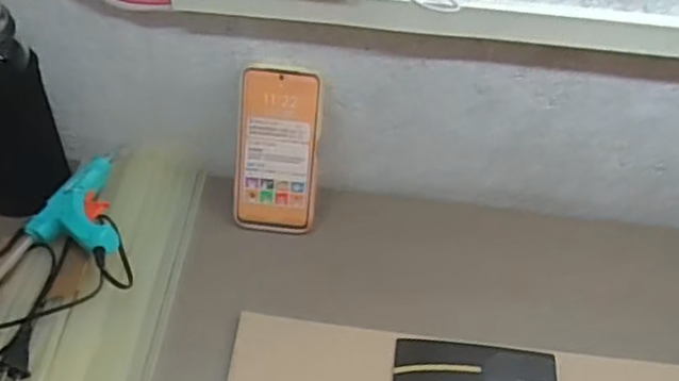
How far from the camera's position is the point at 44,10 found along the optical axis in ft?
2.06

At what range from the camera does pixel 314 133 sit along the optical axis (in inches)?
26.25

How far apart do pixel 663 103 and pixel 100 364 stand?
0.55 m

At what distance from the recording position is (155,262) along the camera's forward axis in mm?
668

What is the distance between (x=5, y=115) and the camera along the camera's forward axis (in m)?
0.65

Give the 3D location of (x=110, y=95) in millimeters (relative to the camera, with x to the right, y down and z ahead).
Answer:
(-228, -95, 694)

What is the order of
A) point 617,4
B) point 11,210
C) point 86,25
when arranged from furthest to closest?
point 11,210 > point 86,25 > point 617,4

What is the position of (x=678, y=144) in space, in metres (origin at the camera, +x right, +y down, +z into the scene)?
(0.328, -0.045, 0.677)

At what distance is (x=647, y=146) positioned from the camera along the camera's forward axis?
0.68 m

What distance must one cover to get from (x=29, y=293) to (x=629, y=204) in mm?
606

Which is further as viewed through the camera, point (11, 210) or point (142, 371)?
point (11, 210)

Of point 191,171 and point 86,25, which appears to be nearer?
point 86,25

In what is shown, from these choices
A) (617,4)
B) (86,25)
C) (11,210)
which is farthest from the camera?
(11,210)

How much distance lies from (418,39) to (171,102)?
25.5cm

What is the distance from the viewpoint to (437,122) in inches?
26.93

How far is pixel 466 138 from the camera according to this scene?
2.288 ft

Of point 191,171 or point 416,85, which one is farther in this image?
point 191,171

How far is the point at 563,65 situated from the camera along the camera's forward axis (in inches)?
24.63

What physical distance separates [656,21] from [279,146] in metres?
0.35

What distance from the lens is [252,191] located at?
0.69m

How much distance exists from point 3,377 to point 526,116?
51.9 cm

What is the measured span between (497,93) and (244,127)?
0.24 meters

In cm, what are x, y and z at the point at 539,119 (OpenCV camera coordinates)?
(19.2, -6.8, 67.4)
